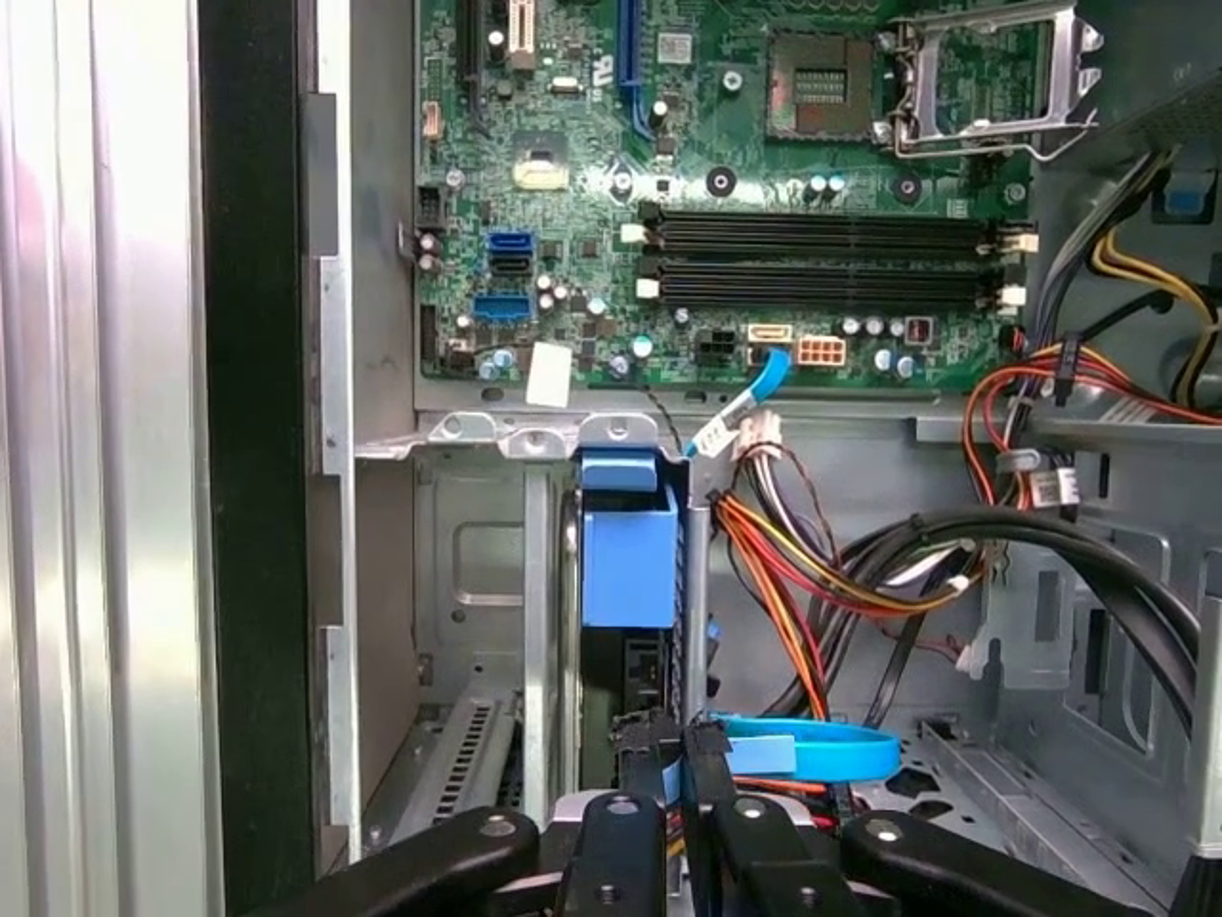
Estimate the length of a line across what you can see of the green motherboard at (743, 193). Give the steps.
Actual size ~ 24.4 cm
Endpoints: (417, 189), (1026, 197)
Size in pixels = sqrt((1026 - 417)**2 + (197 - 189)**2) = 609 px
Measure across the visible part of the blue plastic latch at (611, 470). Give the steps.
Actual size ~ 1.6 cm
Endpoints: (581, 470), (655, 470)
Size in pixels = 655 - 581 = 74 px
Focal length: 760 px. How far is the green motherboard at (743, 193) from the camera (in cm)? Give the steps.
Depth = focal length * actual size / size in pixels = 760 * 24.4 / 609 = 30.4 cm
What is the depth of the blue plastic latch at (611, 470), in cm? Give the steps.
Depth = focal length * actual size / size in pixels = 760 * 1.6 / 74 = 16.4 cm
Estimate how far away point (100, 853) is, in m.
0.337
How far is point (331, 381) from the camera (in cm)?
15.6
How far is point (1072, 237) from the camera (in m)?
0.303
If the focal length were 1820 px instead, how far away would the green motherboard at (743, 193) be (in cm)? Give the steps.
Depth = focal length * actual size / size in pixels = 1820 * 24.4 / 609 = 72.9 cm
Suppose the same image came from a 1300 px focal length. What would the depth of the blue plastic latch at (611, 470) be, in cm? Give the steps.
Depth = focal length * actual size / size in pixels = 1300 * 1.6 / 74 = 28.1 cm
